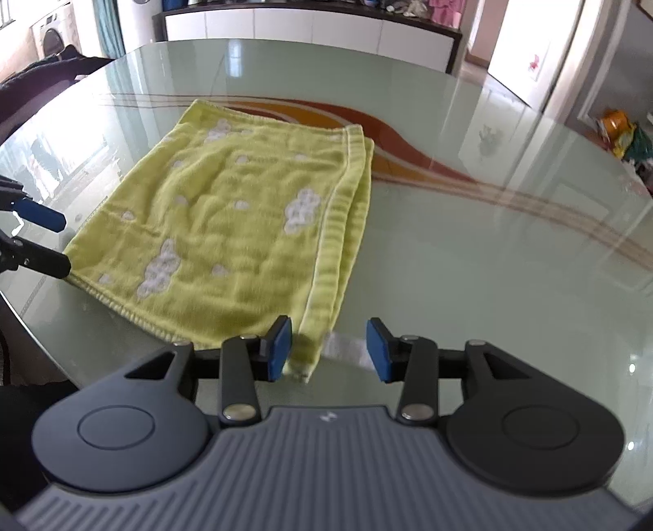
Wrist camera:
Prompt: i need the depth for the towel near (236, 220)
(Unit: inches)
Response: 8.6 inches

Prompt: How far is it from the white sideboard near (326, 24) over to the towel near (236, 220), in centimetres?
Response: 165.5 centimetres

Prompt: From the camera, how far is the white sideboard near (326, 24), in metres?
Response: 1.328 metres

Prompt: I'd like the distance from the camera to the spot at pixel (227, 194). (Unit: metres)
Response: 0.232 metres

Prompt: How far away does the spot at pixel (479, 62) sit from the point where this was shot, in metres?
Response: 2.246 metres

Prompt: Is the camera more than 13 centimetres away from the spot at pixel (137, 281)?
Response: Yes

